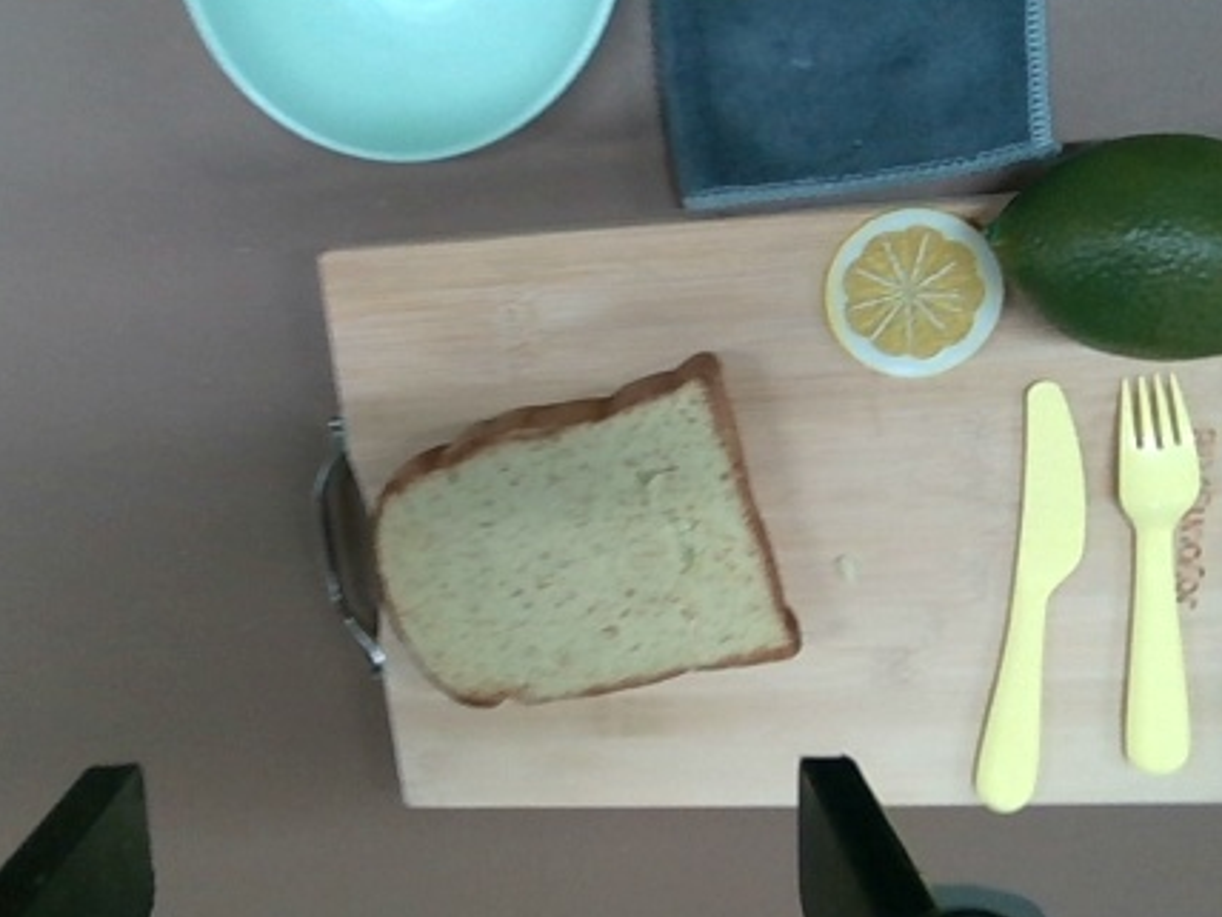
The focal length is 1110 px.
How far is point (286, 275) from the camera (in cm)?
41.0
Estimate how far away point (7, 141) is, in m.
0.405
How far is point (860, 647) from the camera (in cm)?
42.0
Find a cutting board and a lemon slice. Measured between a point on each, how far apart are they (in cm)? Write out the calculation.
Cutting board: pixel (880, 475), depth ≈ 39.8 cm
Lemon slice: pixel (915, 289), depth ≈ 37.3 cm
Offset across the image ≈ 6.5 cm
Depth offset = 39.8 − 37.3 = 2.5 cm
Straight-line distance = √(offset across the image² + depth offset²) = √(6.5² + 2.5²) = 7.0 cm
